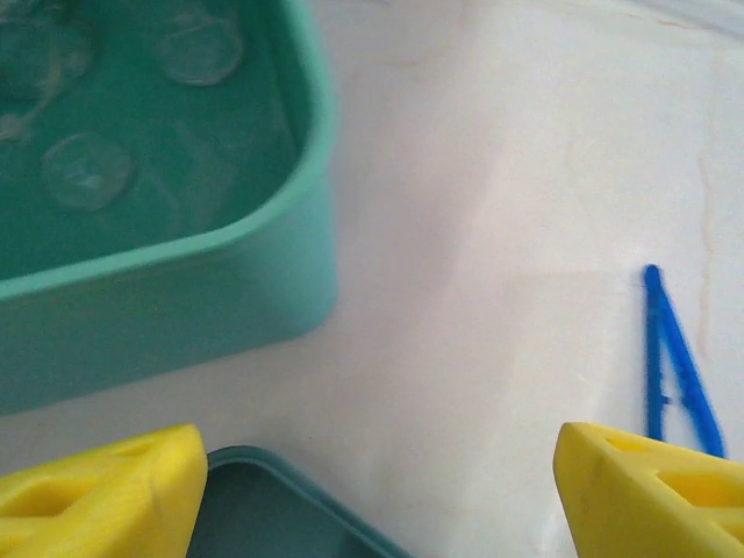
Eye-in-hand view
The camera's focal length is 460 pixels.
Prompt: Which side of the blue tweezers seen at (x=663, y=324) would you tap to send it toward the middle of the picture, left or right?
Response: right

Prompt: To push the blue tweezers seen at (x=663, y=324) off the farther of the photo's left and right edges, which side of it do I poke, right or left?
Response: right

